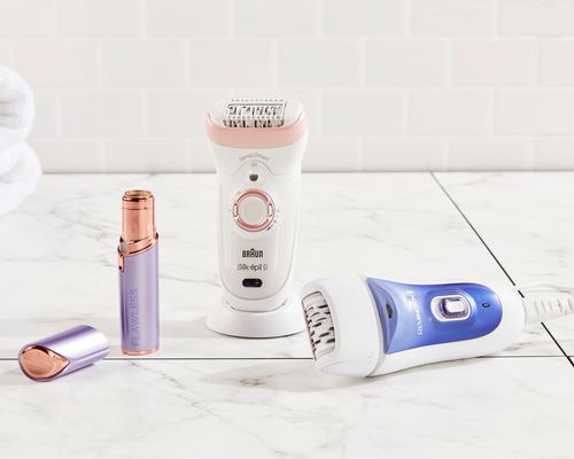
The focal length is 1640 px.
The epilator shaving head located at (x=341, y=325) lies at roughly 1024mm from the camera.
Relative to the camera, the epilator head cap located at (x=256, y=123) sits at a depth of 1082mm.
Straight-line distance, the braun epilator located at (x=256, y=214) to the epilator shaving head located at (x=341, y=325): 118mm.
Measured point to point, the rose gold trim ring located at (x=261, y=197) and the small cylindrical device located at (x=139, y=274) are 96mm apart.
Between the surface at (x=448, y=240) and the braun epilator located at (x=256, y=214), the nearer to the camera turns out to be the braun epilator located at (x=256, y=214).
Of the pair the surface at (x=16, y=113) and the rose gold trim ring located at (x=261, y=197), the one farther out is the surface at (x=16, y=113).
